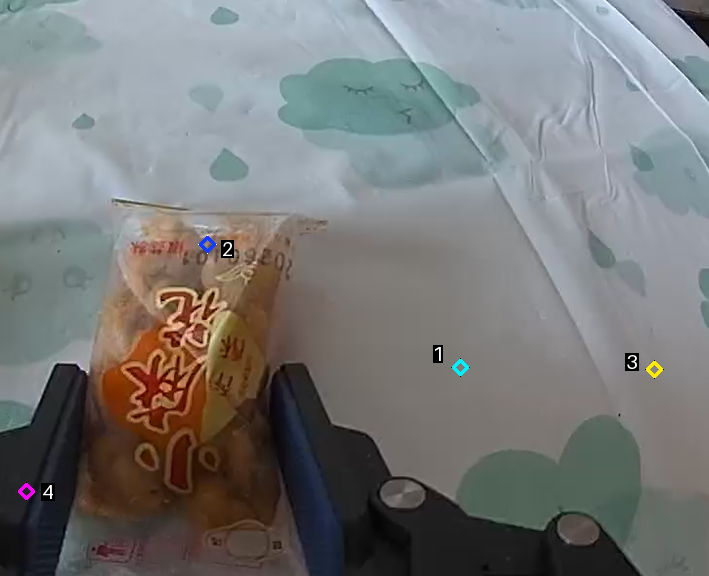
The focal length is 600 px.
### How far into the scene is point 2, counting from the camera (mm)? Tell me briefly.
The distance between the lens and point 2 is 124 millimeters.

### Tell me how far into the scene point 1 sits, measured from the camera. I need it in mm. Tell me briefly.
The image puts point 1 at a depth of 146 millimeters.

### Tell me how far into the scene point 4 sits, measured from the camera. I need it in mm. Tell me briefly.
The camera sees point 4 at a depth of 72 millimeters.

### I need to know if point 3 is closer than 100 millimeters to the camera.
No.

